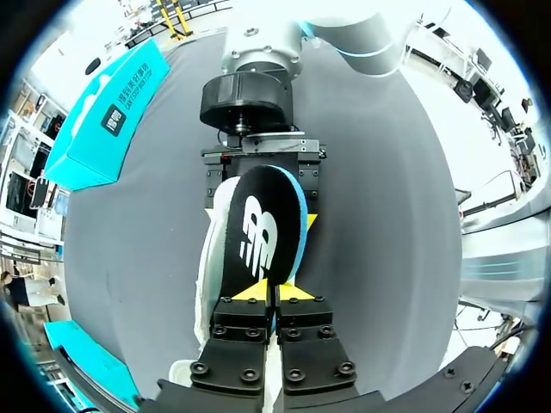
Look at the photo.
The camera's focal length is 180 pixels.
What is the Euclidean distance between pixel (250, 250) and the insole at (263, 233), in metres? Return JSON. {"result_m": 0.013}
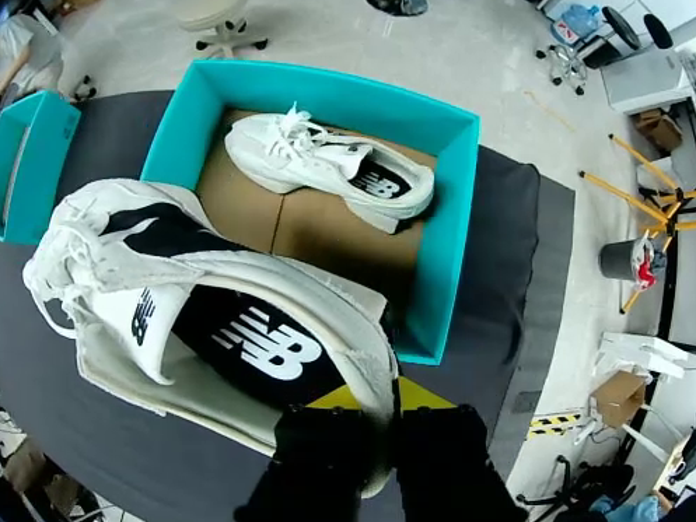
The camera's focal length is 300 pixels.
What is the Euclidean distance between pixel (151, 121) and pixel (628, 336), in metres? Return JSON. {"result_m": 2.223}
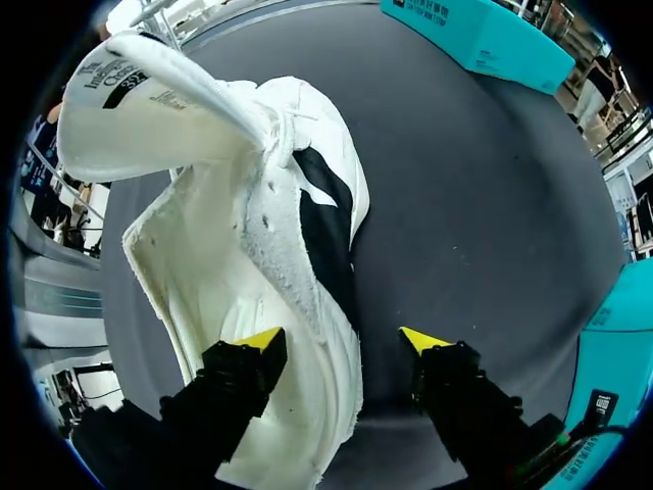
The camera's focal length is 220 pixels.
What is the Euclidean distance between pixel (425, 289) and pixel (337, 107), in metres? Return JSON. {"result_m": 0.194}
